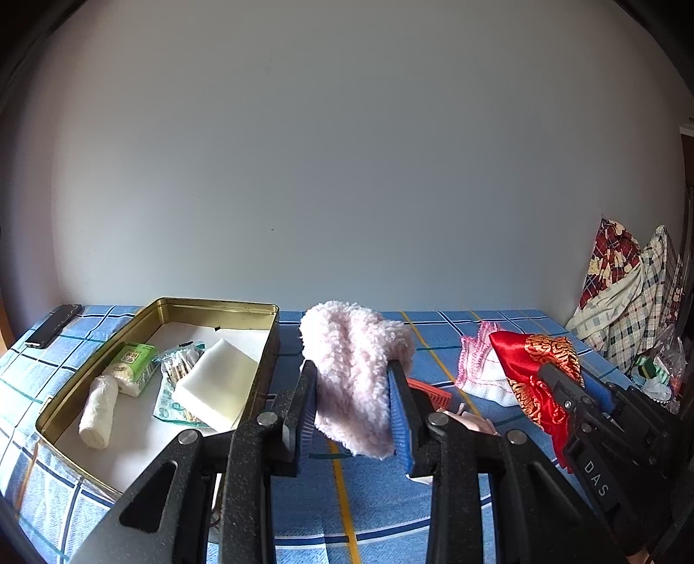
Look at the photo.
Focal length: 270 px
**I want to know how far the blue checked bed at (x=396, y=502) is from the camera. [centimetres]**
Along the camera's viewing axis, the blue checked bed at (x=396, y=502) is 15.7 cm out.

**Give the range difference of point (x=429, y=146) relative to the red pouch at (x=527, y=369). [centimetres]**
Point (x=429, y=146) sits deeper in the scene than the red pouch at (x=527, y=369), by 23.1 cm.

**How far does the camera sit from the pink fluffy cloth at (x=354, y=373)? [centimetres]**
Looking through the camera, the pink fluffy cloth at (x=354, y=373) is about 10.8 cm away.

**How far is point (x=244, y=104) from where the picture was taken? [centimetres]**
From the lens, point (x=244, y=104) is about 30.0 cm away.

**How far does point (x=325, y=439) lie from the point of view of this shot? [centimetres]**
Point (x=325, y=439) is at a depth of 21.4 cm.

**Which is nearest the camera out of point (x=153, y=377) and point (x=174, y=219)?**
Between point (x=174, y=219) and point (x=153, y=377), the nearer to the camera turns out to be point (x=153, y=377).

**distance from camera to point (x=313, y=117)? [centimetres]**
Seen from the camera, point (x=313, y=117) lies at a depth of 33.0 cm.

